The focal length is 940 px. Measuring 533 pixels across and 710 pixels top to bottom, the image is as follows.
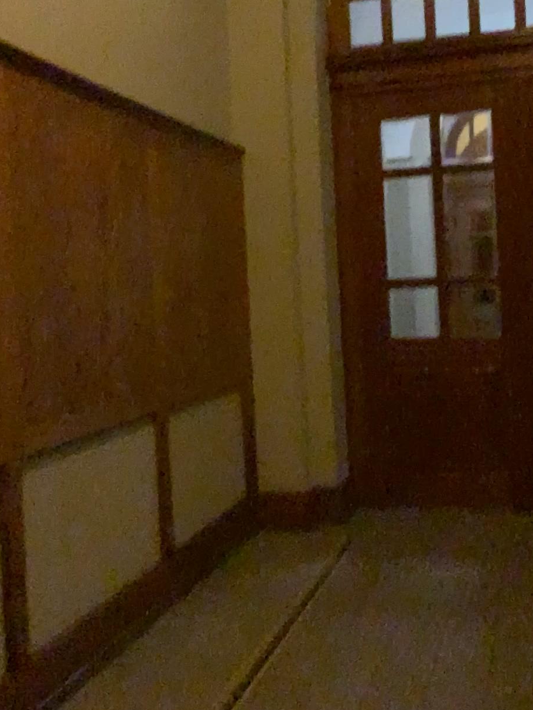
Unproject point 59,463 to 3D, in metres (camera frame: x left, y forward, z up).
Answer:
(0.75, 3.49, -0.39)

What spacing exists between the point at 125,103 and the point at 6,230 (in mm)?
1154

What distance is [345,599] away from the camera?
4299mm

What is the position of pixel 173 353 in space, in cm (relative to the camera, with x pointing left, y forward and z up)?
(44, 449, 1)

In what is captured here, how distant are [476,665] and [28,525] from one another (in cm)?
168

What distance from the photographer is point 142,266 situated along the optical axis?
4150 millimetres

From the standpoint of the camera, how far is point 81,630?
363 centimetres

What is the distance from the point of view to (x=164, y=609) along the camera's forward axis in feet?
14.1

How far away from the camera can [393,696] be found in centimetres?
331

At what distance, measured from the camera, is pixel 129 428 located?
4.05 meters

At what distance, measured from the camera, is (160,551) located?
4.35 m

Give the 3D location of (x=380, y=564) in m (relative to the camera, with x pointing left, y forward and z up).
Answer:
(-0.57, 4.82, -1.05)

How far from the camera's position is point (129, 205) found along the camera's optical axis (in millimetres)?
4035

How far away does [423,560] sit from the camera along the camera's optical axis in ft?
15.9
